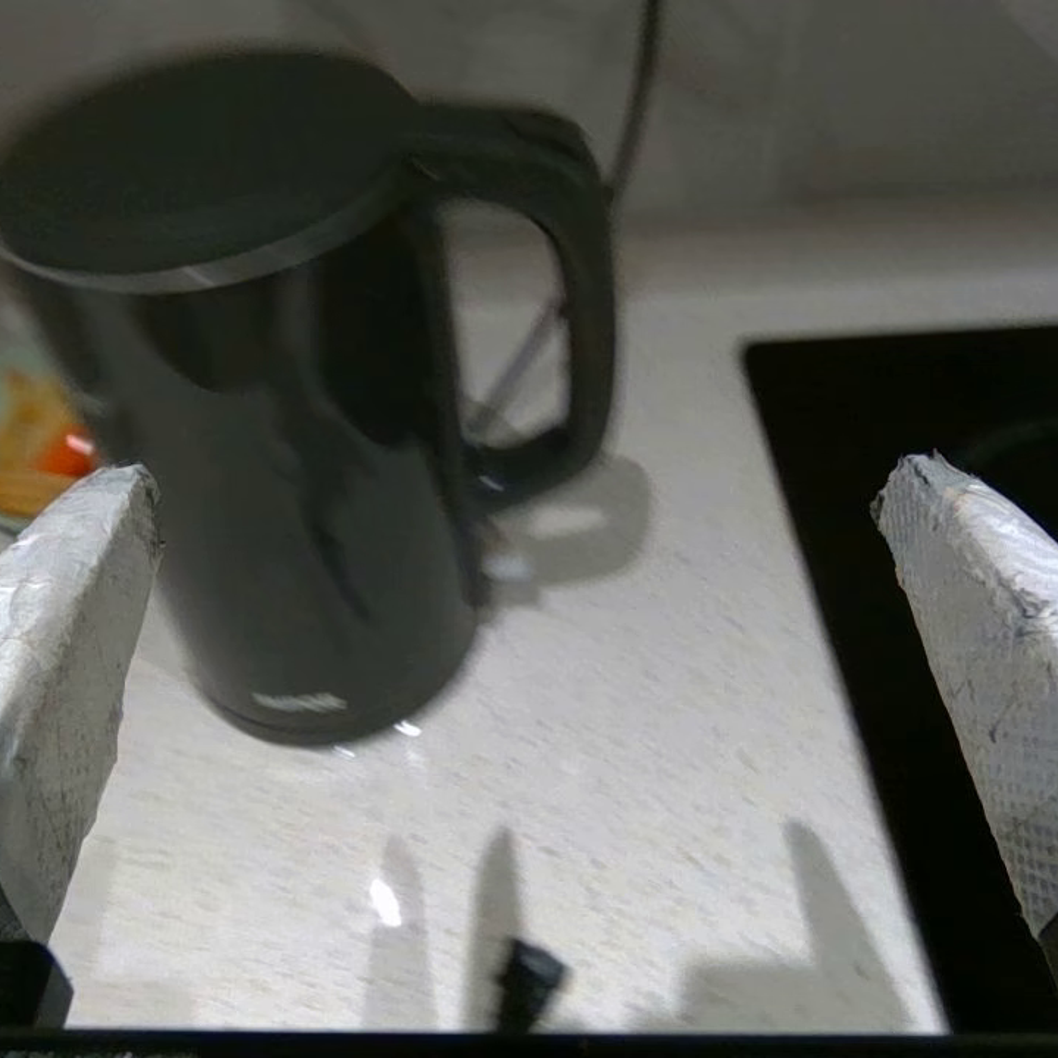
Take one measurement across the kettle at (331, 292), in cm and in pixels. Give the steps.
True size ≈ 23.3 cm
Opposite edges: (214, 55), (482, 597)
Size in pixels = √((482 - 214)² + (597 - 55)²) = 605 px
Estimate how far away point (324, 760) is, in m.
0.415
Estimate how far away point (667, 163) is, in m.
0.558
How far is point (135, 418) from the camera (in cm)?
28.8
